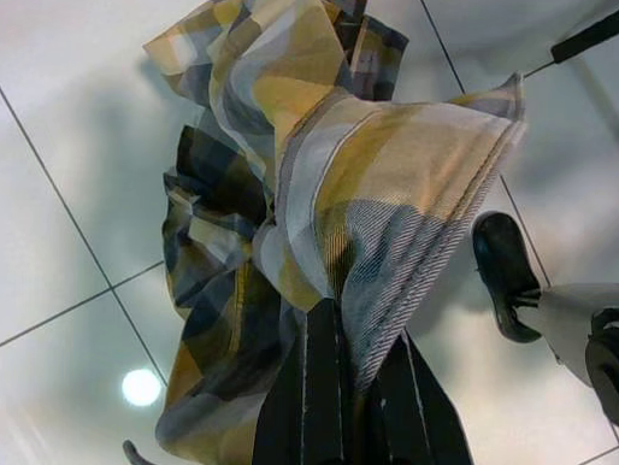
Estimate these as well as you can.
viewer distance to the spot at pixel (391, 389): 7 centimeters
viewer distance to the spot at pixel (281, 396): 7 centimeters
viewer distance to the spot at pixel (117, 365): 73 centimeters
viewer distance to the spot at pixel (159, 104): 70 centimeters
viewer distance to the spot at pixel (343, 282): 9 centimeters
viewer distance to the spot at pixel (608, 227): 71 centimeters
